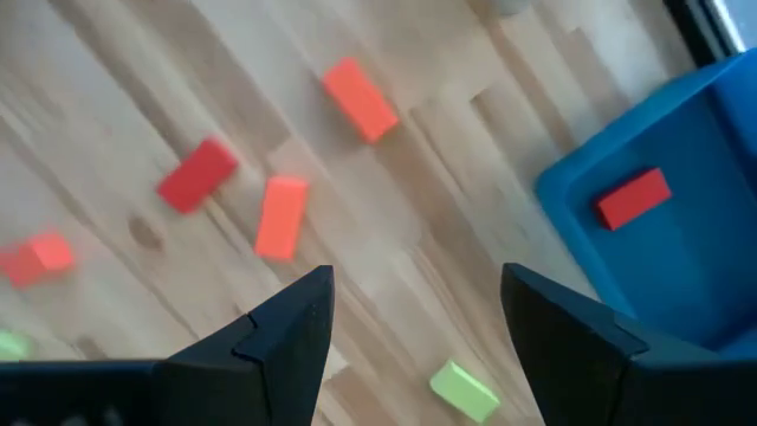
need to line up on the yellow-green block at column 455, row 386, how much each way
I need it in centimeters. Roughly is fine. Answer in JSON. Positive means right and down. -> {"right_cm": 6, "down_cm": 23}
How far from the tips of my gripper is the green block at column 14, row 343? I need it in centimeters. Roughly is fine. Answer in JSON. -> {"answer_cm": 40}
hmm, the red block at column 642, row 193... left of my hand or right? Answer in JSON. -> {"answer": "right"}
From the jaws, how far left or right is the orange block at column 285, row 200? I need it in centimeters. Roughly is fine. Answer in JSON. Positive means right. -> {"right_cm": -9}
how far do I still have to push forward to be even with the orange block at column 285, row 200
I need it in centimeters. Roughly is fine. Answer in JSON. -> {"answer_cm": 19}
